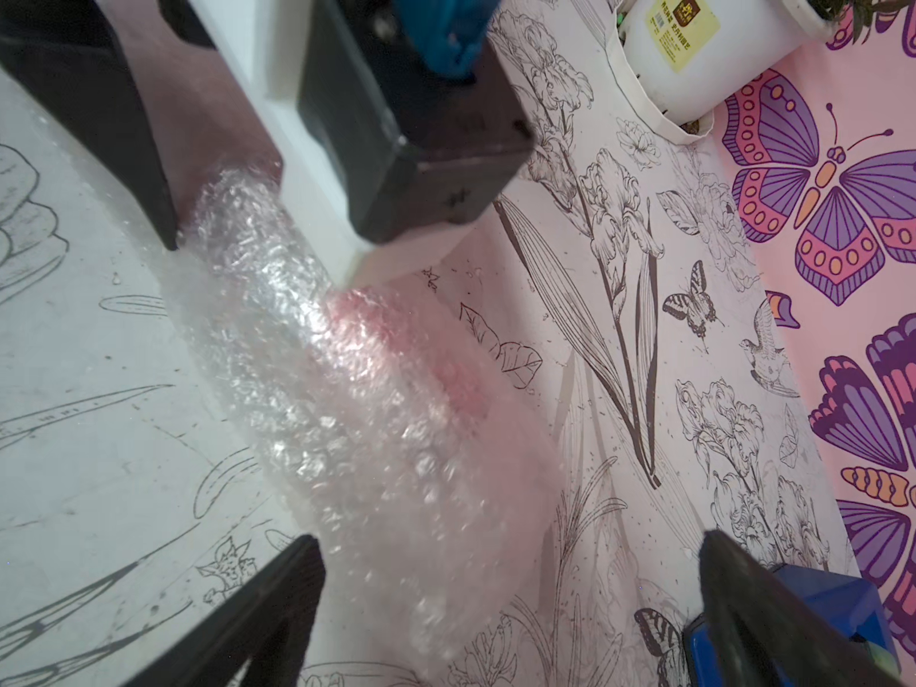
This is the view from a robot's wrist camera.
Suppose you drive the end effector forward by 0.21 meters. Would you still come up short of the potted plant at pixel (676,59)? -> yes
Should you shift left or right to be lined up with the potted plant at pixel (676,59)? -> right
